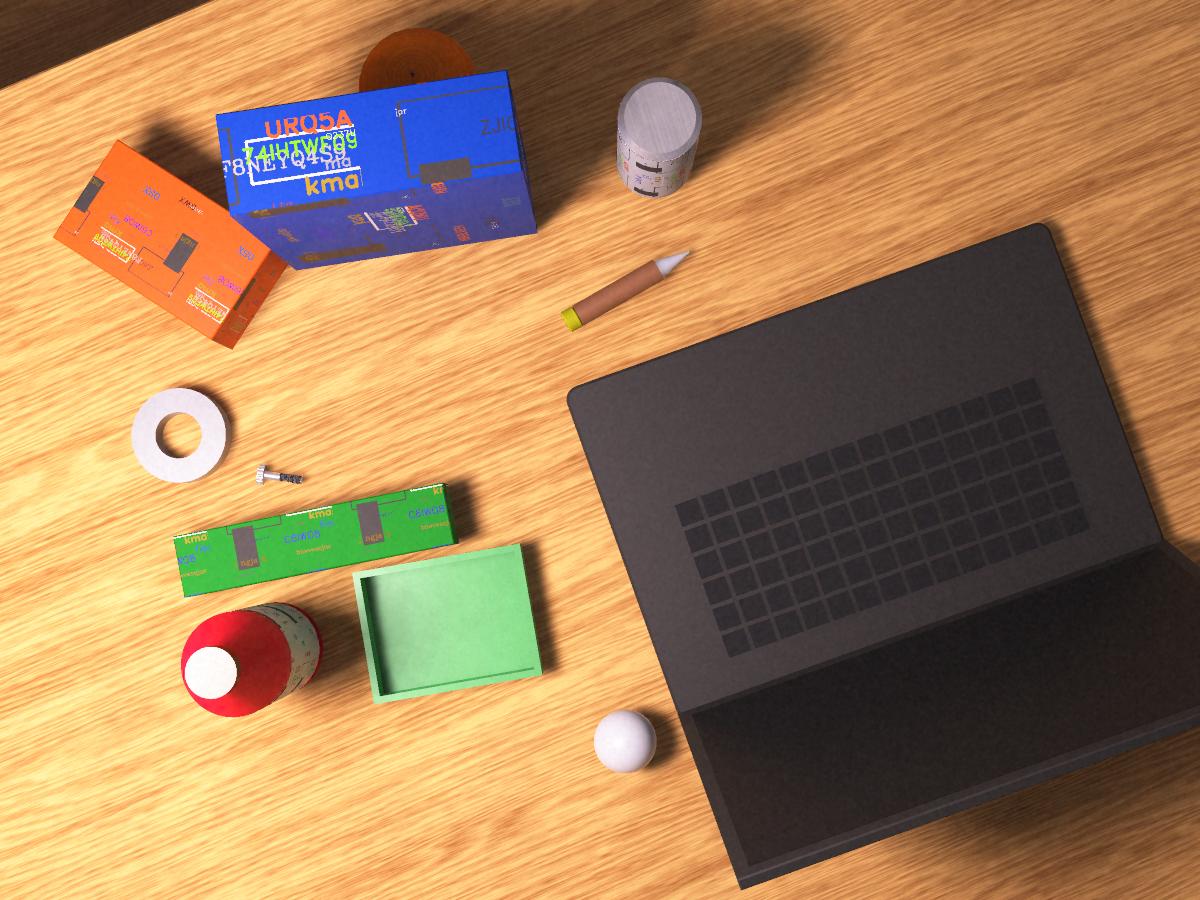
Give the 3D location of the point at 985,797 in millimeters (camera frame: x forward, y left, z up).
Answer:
(1008, -219, -198)

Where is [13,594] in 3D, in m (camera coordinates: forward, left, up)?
(1.229, 0.407, -0.100)

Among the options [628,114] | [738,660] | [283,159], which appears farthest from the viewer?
[738,660]

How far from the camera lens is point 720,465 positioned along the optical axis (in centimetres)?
121.9

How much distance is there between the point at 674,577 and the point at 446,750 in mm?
198

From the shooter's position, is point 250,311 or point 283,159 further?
point 250,311

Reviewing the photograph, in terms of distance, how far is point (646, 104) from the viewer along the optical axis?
1107mm

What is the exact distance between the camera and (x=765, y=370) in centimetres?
122.1

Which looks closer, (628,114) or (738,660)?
(628,114)

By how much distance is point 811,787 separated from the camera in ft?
3.506

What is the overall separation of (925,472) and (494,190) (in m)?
0.368

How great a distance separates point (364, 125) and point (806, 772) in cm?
47.1

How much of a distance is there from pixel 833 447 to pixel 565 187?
260 mm

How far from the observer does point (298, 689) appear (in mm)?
1213

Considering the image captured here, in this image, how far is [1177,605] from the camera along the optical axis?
1.127 m

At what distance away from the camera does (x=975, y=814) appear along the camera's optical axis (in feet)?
4.001

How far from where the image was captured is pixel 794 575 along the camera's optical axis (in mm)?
1214

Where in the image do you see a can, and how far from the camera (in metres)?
[657,136], 1.106 metres
